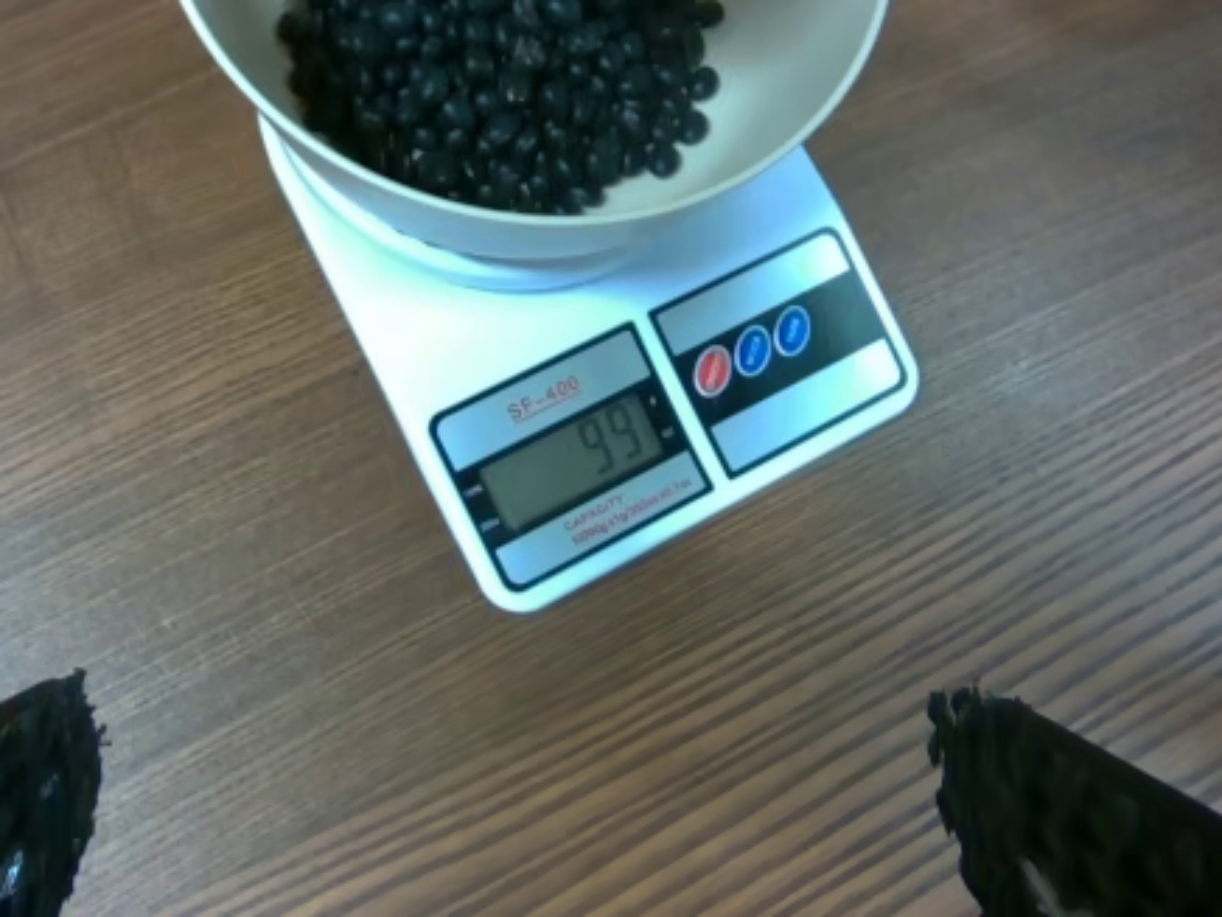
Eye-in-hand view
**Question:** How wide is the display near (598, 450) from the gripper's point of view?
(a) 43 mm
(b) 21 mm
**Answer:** b

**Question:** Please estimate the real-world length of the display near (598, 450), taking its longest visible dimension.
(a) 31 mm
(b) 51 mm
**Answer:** b

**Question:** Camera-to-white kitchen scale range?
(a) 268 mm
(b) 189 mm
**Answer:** a

